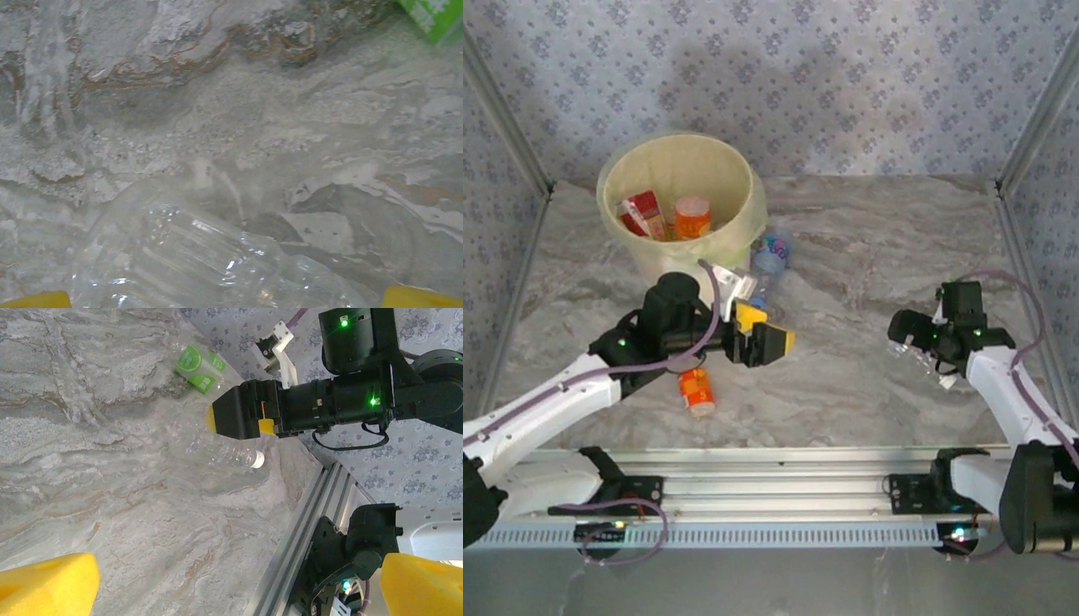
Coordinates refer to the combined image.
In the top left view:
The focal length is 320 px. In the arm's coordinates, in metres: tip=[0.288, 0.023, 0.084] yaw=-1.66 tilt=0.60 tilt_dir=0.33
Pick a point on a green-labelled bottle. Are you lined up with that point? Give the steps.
Green-labelled bottle: pixel (439, 14)
Where the gripper would land, going straight down: (263, 266)
Offset right in the picture ≈ 0.077 m
Offset up in the picture ≈ 0.103 m
Picture right, in the arm's axes = (cos(yaw), sin(yaw)) = (cos(-1.66), sin(-1.66)) = (-0.089, -0.996)
Picture up, in the arm's axes = (-sin(yaw), cos(yaw)) = (0.996, -0.089)
Move = offset right × picture right + offset up × picture up = 0.077 × (-0.089, -0.996) + 0.103 × (0.996, -0.089) = (0.096, -0.086) m
New position = tip + move = (0.288, 0.023) + (0.096, -0.086) = (0.384, -0.063) m
Distance to move = √(0.096² + (-0.086)²) = 0.129 m
Lined up (within 0.02 m)? 0.129 ≥ 0.02, so no
